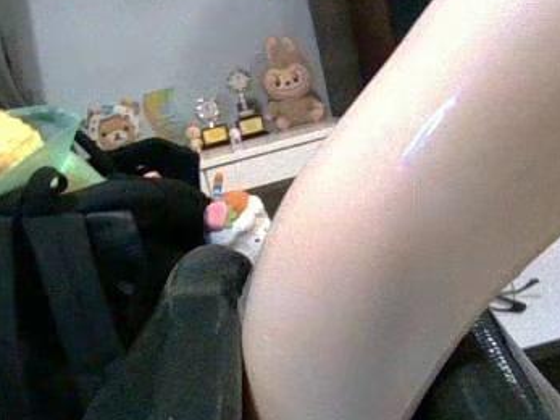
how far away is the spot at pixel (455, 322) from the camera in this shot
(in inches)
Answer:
2.5in.
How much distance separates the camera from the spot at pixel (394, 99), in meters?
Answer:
0.062m.
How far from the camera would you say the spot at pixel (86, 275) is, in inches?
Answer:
19.9in.
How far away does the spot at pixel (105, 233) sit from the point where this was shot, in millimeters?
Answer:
533mm.
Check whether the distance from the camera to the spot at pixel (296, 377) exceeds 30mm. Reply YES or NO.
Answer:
YES.
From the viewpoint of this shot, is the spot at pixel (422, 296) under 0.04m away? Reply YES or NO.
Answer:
NO.
